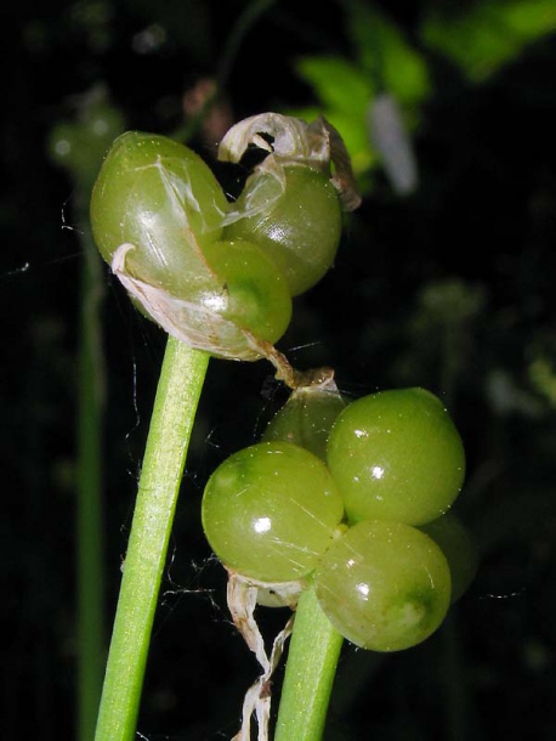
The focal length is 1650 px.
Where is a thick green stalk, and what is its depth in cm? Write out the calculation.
Pixel: (149, 537)
Opposite edges: (113, 737), (186, 348)
Apparent span = √((186 − 113)² + (737 − 348)²) = 396 px
True span ≈ 1.4 cm
Depth = focal length × true span ÷ apparent span = 1650 × 1.4 ÷ 396 = 5.8 cm
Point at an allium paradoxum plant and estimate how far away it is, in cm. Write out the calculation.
Pixel: (206, 317)
Opposite edges: (134, 735), (250, 118)
Apparent span = √((250 − 134)² + (735 − 118)²) = 628 px
True span ≈ 2.3 cm
Depth = focal length × true span ÷ apparent span = 1650 × 2.3 ÷ 628 = 6.0 cm
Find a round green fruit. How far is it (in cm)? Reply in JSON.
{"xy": [158, 210], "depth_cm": 6.0}
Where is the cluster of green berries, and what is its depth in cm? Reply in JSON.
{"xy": [350, 510], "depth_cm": 6.3}
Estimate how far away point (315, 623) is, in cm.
6.2
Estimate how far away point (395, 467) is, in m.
0.061
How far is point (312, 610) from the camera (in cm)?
6.2
